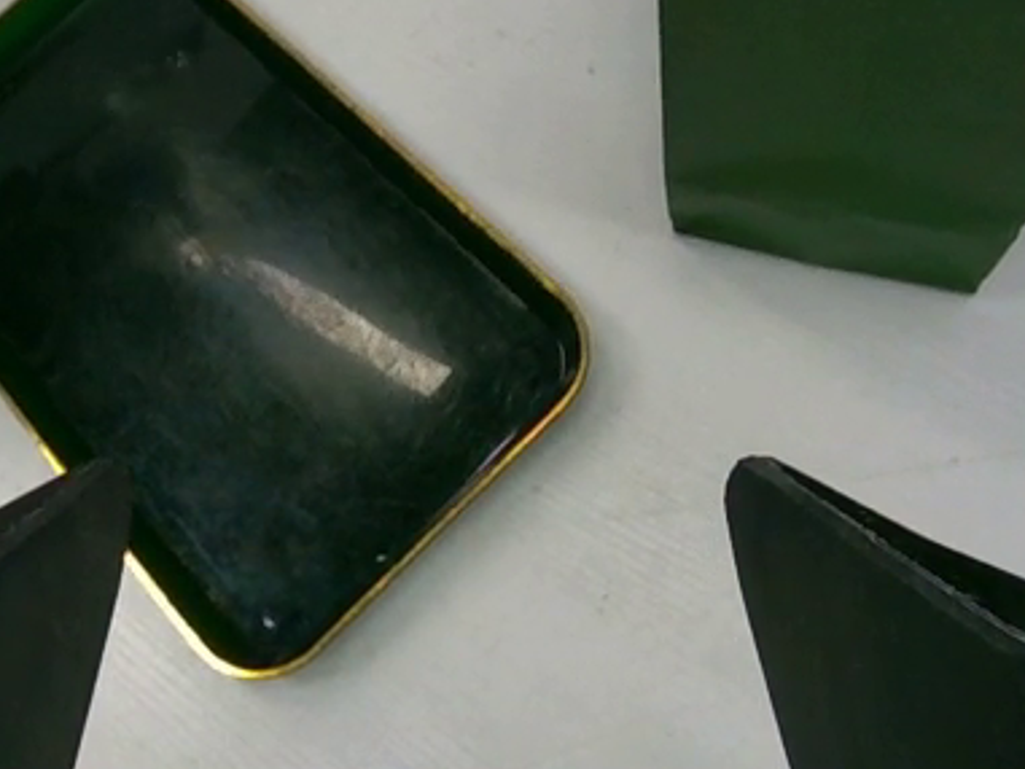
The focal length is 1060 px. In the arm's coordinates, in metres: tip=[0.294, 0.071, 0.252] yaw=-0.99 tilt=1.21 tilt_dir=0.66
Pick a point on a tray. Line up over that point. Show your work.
Tray: at (227, 280)
Spot straight below the gripper: (567, 578)
Gap right in the picture ≈ -0.136 m
Gap up in the picture ≈ 0.121 m
Picture right, in the arm's axes = (cos(yaw), sin(yaw)) = (cos(-0.99), sin(-0.99)) = (0.549, -0.836)
Picture up, in the arm's axes = (-sin(yaw), cos(yaw)) = (0.836, 0.549)
Move = gap right × picture right + gap up × picture up = -0.136 × (0.549, -0.836) + 0.121 × (0.836, 0.549) = (0.026, 0.180) m
Target = tip + move = (0.294, 0.071) + (0.026, 0.180) = (0.320, 0.251) m
Length of the move = √(0.026² + 0.180²) = 0.182 m
Already lined up (within 0.02 m)? 0.182 ≥ 0.02, so no
